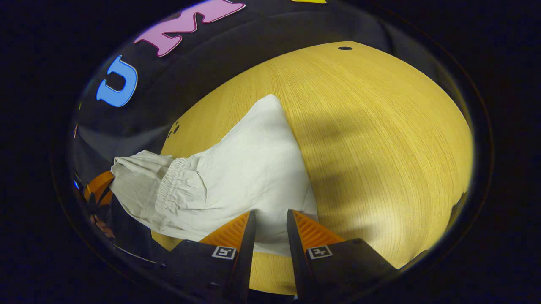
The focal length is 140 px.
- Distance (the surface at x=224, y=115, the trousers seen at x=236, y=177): 265 mm
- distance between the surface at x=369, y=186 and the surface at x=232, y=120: 343 mm
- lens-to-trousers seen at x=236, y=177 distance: 205 mm
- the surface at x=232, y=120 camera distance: 343 mm
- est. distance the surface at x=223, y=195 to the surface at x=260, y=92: 308 mm
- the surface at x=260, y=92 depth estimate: 339 mm
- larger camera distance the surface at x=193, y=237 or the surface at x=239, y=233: the surface at x=193, y=237
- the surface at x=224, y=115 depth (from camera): 379 mm
